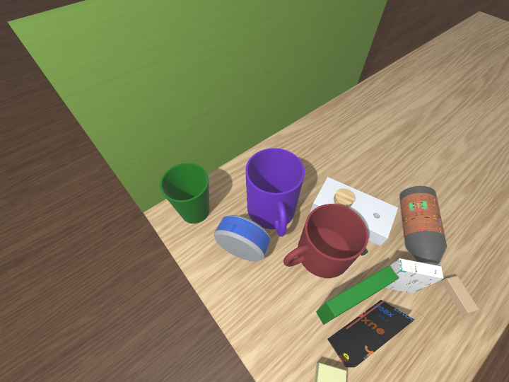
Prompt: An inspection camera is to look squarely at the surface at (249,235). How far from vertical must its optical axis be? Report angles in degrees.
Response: 23

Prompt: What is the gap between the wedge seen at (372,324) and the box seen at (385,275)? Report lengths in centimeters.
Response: 1

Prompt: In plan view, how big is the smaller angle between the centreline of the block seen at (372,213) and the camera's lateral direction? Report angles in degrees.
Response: 31

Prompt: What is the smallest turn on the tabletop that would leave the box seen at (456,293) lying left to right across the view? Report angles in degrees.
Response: 77

